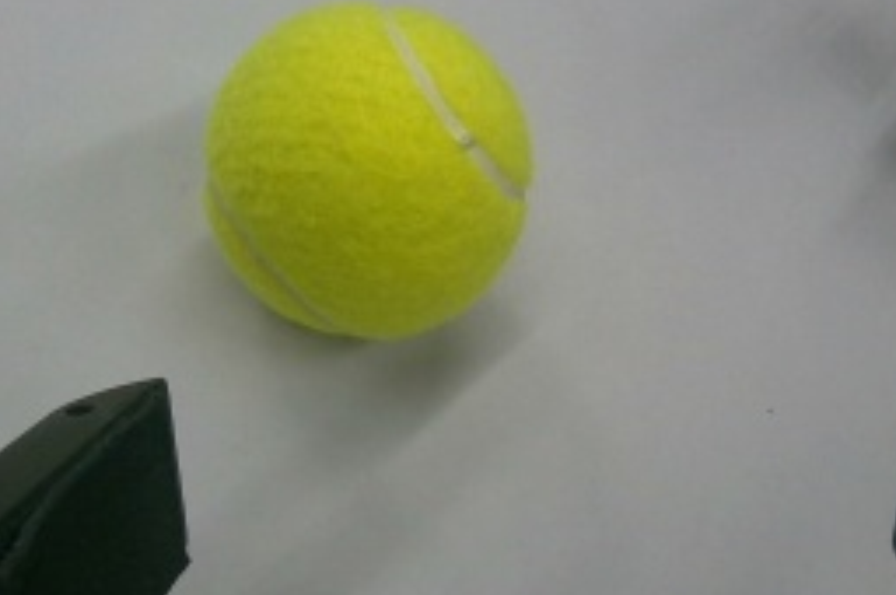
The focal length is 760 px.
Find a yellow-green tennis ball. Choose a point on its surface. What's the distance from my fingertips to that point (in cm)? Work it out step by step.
Where the fingertips would meet: at (526, 412), depth: about 11.2 cm
Yellow-green tennis ball: at (369, 138), depth: about 12.7 cm
Ahead = object depth - fingertip depth = 12.7 - 11.2 = 1.5 cm
Right of the fingertips: about -2.5 cm
Down from the fingertips: about -4.6 cm
Straight-line distance = sqrt(ahead^2 + right^2 + down^2) = sqrt(1.5^2 + (-2.5)^2 + (-4.6)^2) = 5.4 cm
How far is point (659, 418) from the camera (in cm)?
19.7
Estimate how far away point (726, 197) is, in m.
0.243
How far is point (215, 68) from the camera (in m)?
0.205
